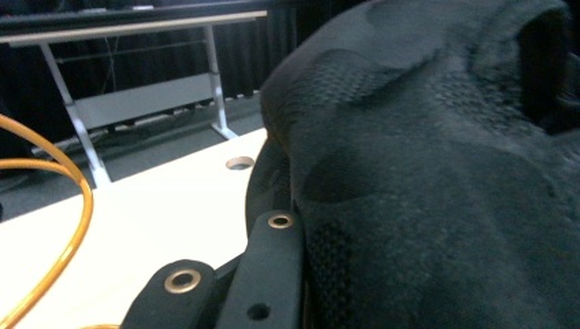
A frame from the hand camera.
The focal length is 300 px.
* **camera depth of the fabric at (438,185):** 0.2 ft.
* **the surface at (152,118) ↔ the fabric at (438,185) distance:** 7.7 ft.
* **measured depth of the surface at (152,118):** 7.0 ft.
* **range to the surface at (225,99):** 8.0 ft.
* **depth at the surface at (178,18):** 3.3 ft.
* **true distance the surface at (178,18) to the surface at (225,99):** 4.6 ft.
